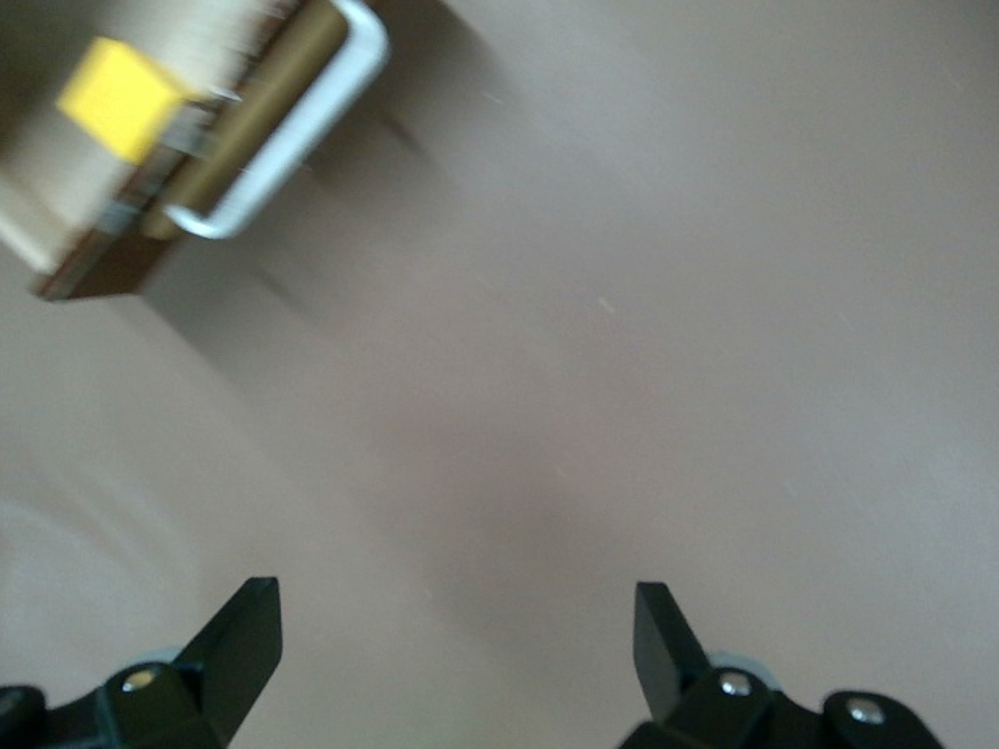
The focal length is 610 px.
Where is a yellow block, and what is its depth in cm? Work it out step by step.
Position in the image: (119, 94)
Opposite edges: (92, 135), (147, 60)
Size in pixels = √((147 - 92)² + (135 - 60)²) = 93 px
Actual size ≈ 5.4 cm
Depth = focal length × actual size / size in pixels = 610 × 5.4 / 93 = 35.4 cm
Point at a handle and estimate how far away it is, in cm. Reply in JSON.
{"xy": [362, 55], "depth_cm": 34.4}
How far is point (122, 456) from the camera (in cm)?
57.0
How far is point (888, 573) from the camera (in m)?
0.509
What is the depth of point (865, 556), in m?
0.509
